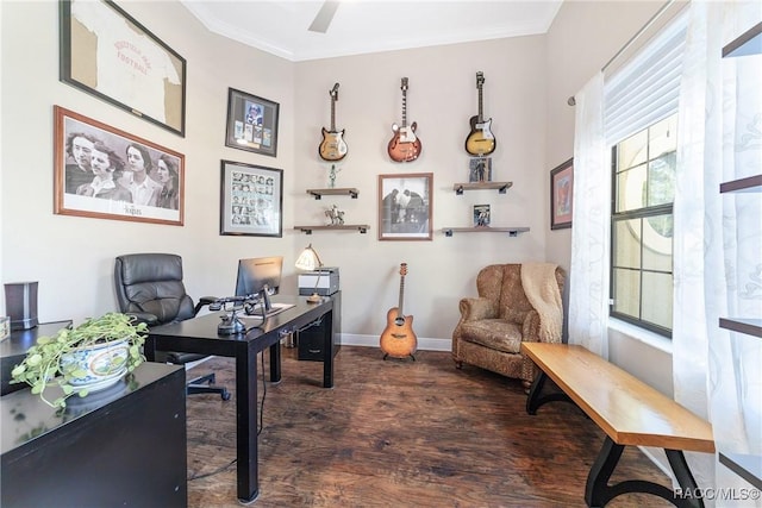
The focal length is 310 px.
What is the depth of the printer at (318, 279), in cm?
309.4
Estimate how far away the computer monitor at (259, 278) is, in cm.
174.1
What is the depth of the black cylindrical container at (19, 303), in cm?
154.7
